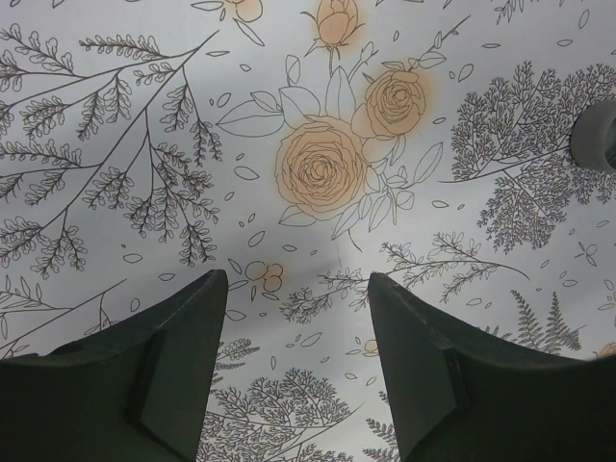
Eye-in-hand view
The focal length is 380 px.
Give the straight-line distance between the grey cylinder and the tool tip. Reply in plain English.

Straight-line range from the fingertips to the grey cylinder: 14.9 centimetres.

